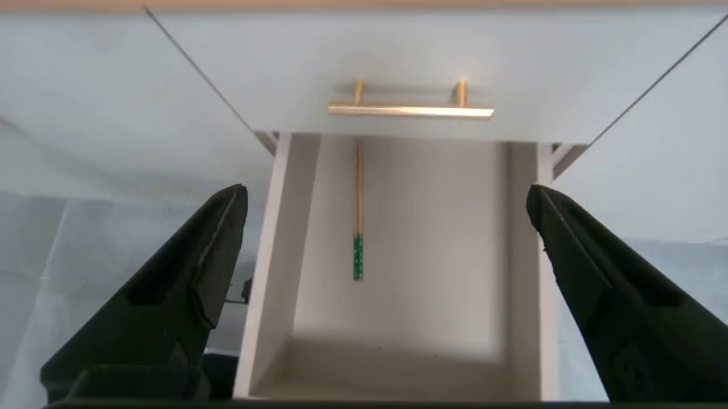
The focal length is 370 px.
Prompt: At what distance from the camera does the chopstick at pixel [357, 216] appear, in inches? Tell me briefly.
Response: The range from the camera to the chopstick at pixel [357, 216] is 23.1 in.

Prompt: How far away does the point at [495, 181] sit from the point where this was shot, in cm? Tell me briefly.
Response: Seen from the camera, the point at [495, 181] lies at a depth of 56.4 cm.

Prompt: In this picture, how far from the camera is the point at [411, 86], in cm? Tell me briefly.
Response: Looking through the camera, the point at [411, 86] is about 30.2 cm away.

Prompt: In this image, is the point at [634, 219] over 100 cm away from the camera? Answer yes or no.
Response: No

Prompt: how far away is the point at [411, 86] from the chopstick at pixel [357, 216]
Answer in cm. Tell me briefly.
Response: The distance from the chopstick at pixel [357, 216] to the point at [411, 86] is 31.1 cm.

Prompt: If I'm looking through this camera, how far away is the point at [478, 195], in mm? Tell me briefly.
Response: Measured from the camera, the point at [478, 195] is 568 mm away.

